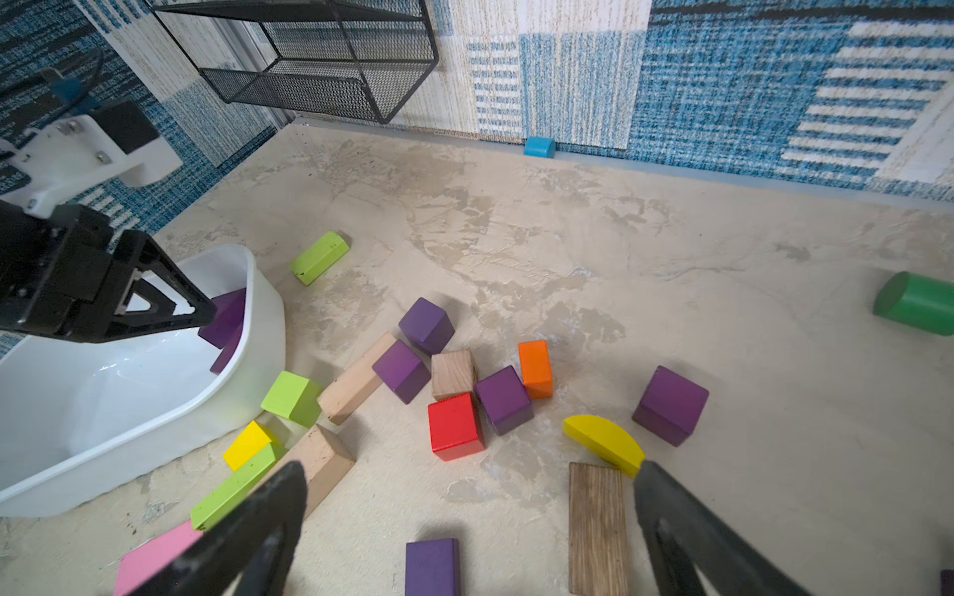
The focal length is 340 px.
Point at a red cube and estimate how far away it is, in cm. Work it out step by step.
Location: (455, 431)
Opposite edges: (431, 434), (479, 420)
Apparent size = √((479 − 431)² + (434 − 420)²) = 50 px
Physical size ≈ 3.3 cm
Distance from the camera = focal length × physical size / apparent size = 340 × 3.3 / 50 = 22.4 cm
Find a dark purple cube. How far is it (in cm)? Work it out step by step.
Location: (432, 567)
Opposite edges: (405, 567), (458, 567)
Apparent size = 458 − 405 = 53 px
Physical size ≈ 3.2 cm
Distance from the camera = focal length × physical size / apparent size = 340 × 3.2 / 53 = 20.5 cm
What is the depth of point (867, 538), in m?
0.172
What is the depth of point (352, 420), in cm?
26.9
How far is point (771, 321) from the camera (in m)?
0.242
